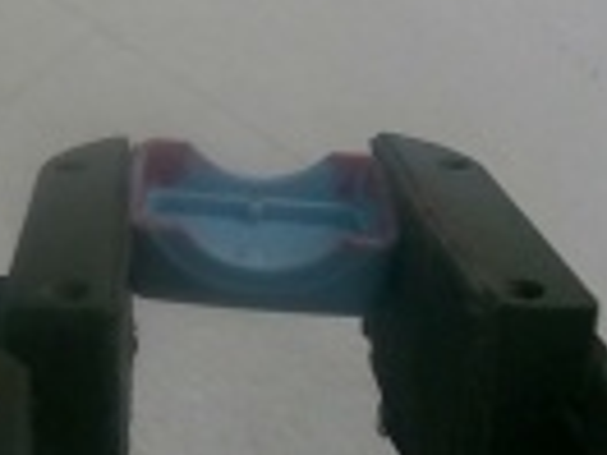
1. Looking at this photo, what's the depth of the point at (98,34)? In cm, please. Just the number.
18.4
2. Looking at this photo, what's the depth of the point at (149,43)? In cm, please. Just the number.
18.7
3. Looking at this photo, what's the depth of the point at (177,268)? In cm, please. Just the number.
8.1
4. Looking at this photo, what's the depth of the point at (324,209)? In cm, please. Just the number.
8.6
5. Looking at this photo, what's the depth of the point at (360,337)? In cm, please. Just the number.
16.2
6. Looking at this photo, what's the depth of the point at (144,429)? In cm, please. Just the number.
14.1
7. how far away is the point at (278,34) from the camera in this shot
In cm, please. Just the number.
20.0
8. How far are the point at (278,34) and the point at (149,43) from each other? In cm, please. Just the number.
2.7
